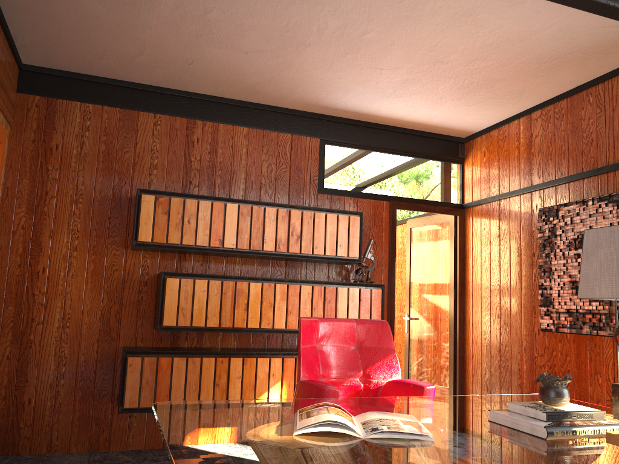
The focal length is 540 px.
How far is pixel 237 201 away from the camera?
149 inches

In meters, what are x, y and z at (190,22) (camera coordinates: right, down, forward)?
(-0.67, -1.18, 3.03)

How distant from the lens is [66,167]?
12.1 ft

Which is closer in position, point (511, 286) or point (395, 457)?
point (395, 457)

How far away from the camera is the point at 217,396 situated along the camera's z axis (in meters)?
3.56

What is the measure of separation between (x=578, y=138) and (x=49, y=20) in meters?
3.41

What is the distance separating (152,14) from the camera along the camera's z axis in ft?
9.70

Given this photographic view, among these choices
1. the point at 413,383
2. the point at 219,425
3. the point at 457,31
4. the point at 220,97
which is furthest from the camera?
the point at 220,97

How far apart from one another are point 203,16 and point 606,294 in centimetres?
241

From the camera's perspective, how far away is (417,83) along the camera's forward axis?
146 inches

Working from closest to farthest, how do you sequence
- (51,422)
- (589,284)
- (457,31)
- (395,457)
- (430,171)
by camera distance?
(395,457), (589,284), (457,31), (51,422), (430,171)

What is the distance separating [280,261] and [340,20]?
188 cm

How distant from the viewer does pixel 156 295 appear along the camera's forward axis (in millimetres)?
3806

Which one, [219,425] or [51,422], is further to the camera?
[51,422]

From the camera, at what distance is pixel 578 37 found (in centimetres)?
301

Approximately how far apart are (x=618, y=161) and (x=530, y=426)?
7.40 feet

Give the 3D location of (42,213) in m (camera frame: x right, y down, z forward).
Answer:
(-1.80, -0.12, 3.62)

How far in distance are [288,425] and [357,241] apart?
2406mm

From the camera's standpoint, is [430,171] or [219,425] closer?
[219,425]

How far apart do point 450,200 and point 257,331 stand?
2.16 meters

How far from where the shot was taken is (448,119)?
4.40 m

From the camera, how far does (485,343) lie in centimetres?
436

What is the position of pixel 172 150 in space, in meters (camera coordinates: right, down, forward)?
(-1.01, -0.60, 3.96)
